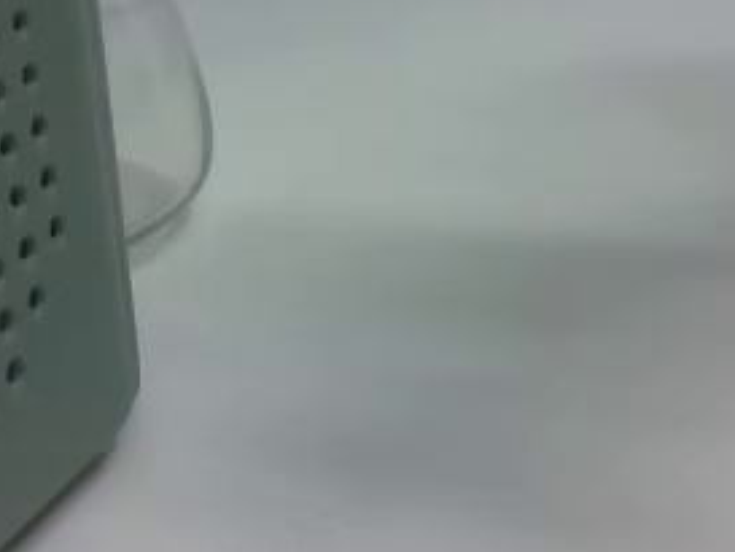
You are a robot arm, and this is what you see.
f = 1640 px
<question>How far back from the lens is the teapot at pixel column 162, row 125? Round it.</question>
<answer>46 cm</answer>
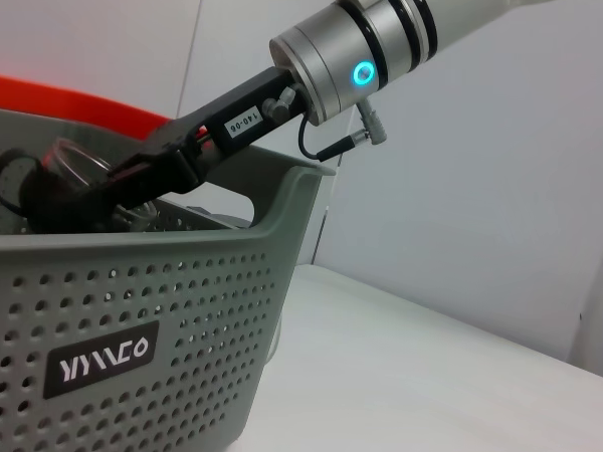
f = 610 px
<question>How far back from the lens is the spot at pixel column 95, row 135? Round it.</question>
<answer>50 cm</answer>
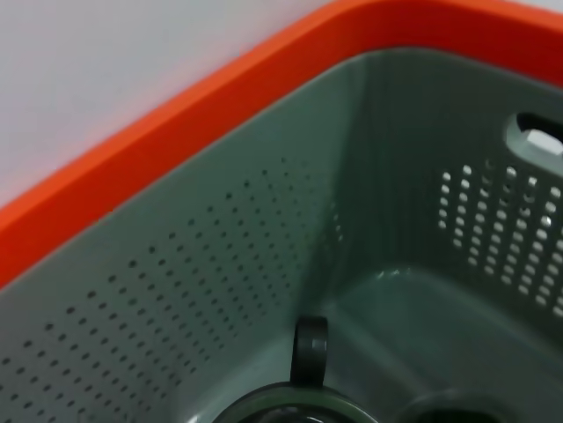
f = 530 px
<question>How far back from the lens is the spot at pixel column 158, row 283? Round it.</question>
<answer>24 cm</answer>
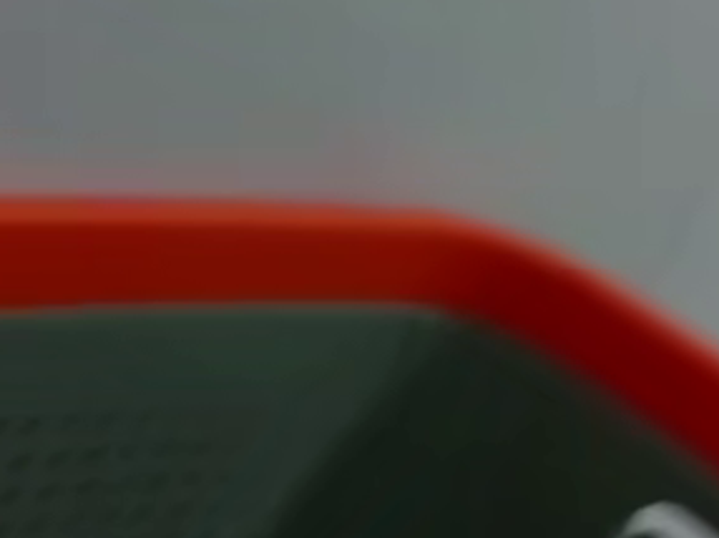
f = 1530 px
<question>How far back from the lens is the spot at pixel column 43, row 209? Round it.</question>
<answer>31 cm</answer>
